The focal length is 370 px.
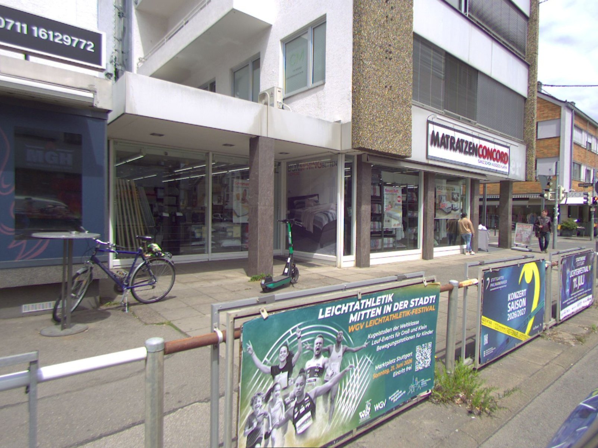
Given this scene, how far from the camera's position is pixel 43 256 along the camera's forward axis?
4812 millimetres

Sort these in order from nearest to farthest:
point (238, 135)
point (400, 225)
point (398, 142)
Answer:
point (238, 135) → point (398, 142) → point (400, 225)

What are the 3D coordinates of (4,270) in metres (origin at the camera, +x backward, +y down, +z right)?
(-4.54, 0.56, -3.64)

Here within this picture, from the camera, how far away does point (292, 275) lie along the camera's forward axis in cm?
741

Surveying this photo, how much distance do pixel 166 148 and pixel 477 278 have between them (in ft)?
25.9

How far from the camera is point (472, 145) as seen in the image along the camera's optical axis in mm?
12695

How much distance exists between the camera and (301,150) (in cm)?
957

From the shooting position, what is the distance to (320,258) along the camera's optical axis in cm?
1012

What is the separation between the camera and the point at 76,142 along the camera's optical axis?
5046 mm

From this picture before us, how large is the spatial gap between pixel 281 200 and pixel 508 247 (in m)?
10.7

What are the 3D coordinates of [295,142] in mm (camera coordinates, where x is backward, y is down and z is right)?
(-8496, -1811, -89)

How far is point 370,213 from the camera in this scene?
9843 mm

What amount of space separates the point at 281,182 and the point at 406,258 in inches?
175

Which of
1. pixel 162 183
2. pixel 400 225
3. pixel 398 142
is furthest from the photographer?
pixel 162 183

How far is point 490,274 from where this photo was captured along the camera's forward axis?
9041 mm

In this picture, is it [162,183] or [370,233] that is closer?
[370,233]

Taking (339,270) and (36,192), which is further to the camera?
(339,270)

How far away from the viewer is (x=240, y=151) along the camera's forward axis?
9.86 m

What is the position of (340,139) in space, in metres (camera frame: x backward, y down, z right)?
(-9.07, -2.00, 1.02)

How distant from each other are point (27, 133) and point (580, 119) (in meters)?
36.6

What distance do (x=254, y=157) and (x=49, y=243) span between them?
4018 mm

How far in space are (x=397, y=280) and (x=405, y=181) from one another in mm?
5622

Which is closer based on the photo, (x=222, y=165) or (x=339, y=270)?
(x=339, y=270)
